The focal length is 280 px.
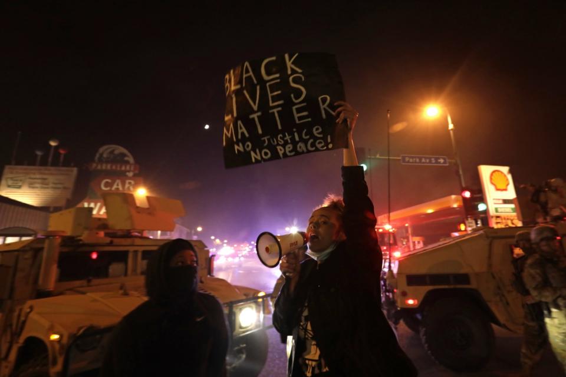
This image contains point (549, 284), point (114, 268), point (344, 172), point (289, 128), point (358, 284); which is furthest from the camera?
point (114, 268)

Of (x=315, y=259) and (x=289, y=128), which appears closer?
(x=315, y=259)

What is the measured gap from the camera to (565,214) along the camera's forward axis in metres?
5.52

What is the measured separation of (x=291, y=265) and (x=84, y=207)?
448 cm

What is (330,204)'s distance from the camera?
6.84ft

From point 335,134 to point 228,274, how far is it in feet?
83.4

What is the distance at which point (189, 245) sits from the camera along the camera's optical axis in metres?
1.99

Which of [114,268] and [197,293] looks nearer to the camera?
[197,293]

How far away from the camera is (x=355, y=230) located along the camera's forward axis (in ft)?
5.98

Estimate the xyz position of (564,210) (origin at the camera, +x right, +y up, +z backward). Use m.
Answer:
(5.60, -0.44, -5.53)

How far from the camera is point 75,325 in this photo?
9.01 feet

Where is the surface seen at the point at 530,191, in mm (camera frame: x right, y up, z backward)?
(5507, -59, -6176)

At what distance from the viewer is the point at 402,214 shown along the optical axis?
25922mm

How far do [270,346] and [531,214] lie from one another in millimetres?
6636

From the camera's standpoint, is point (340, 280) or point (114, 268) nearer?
point (340, 280)

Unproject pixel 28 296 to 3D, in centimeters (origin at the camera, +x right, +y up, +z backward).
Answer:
(-325, -138, -354)

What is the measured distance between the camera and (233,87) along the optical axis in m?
3.25

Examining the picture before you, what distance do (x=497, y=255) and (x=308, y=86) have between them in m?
4.67

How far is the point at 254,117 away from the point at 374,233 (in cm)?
183

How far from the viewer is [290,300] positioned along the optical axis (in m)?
1.77

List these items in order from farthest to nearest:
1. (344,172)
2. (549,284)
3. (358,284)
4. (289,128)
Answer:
1. (549,284)
2. (289,128)
3. (344,172)
4. (358,284)

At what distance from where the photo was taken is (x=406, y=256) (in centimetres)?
580

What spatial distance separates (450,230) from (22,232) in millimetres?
35374
